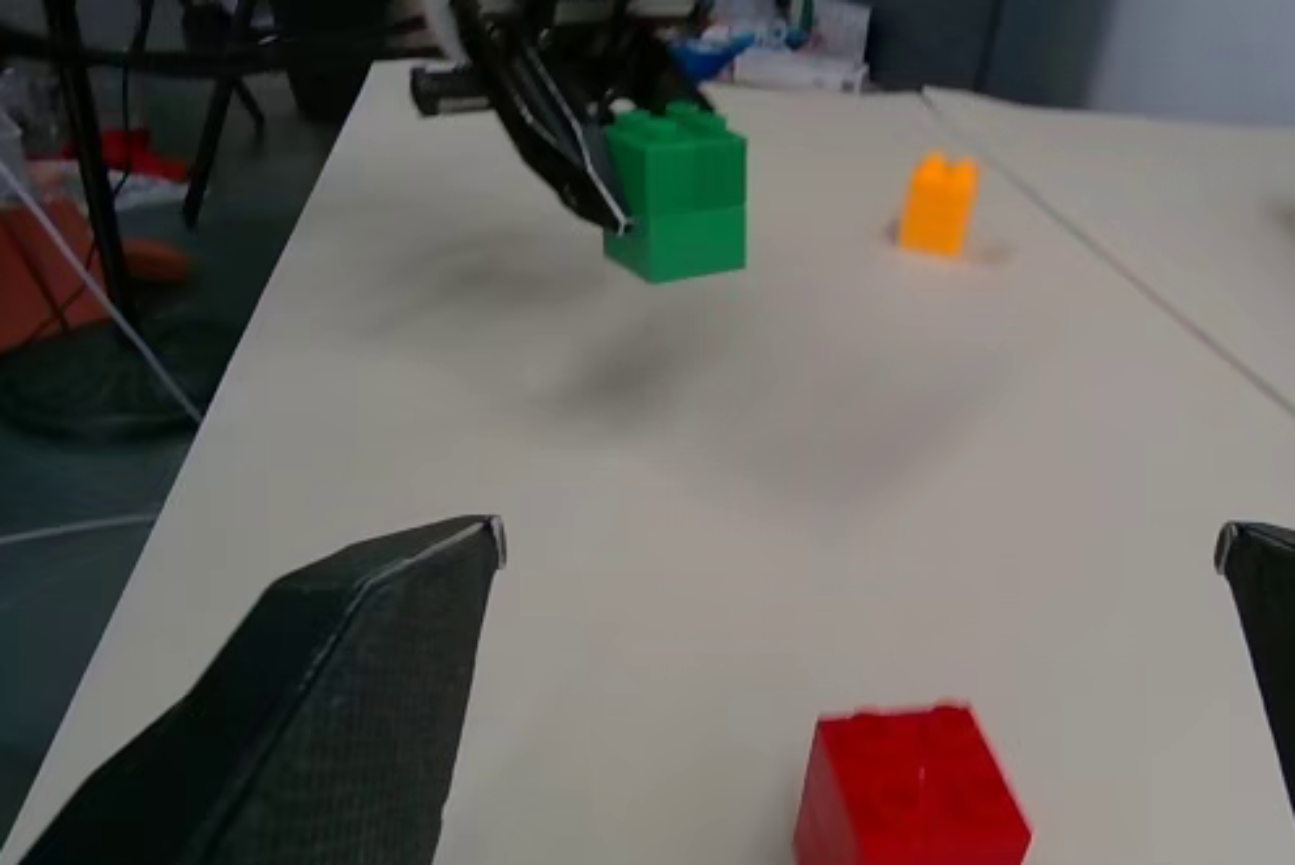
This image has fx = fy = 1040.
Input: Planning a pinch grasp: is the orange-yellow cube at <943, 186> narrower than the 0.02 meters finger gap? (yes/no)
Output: no
